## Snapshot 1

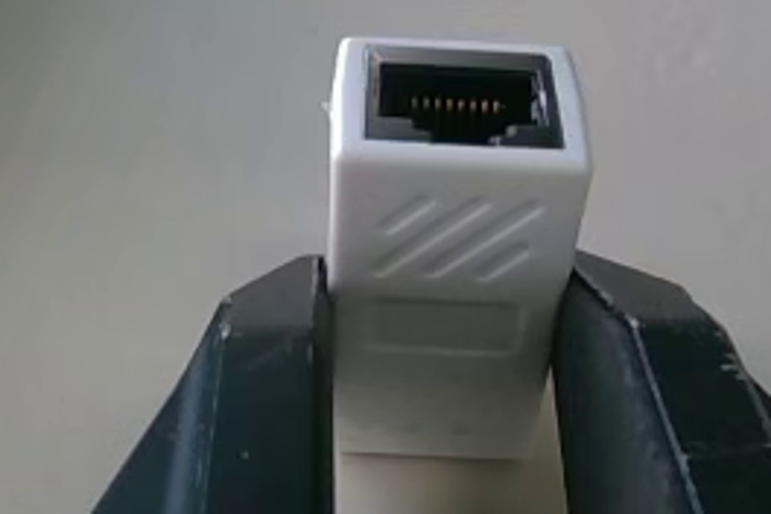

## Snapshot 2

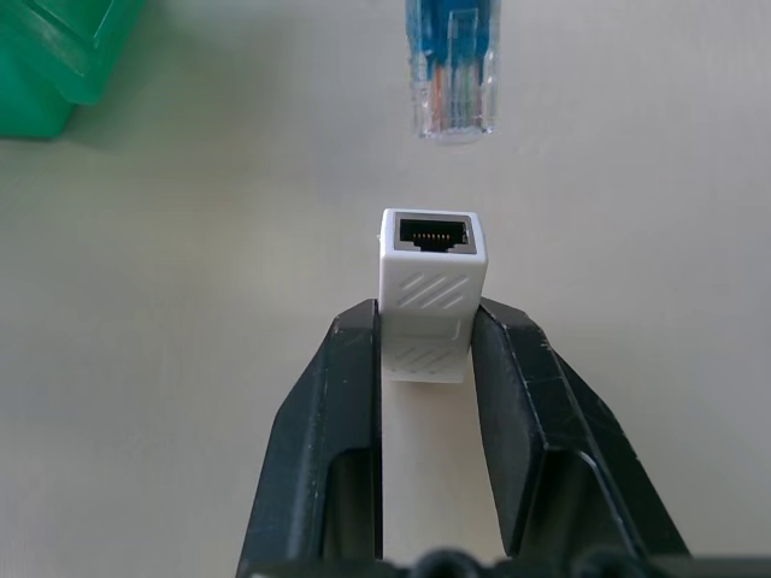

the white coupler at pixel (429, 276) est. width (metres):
0.019
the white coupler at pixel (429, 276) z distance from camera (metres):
0.087
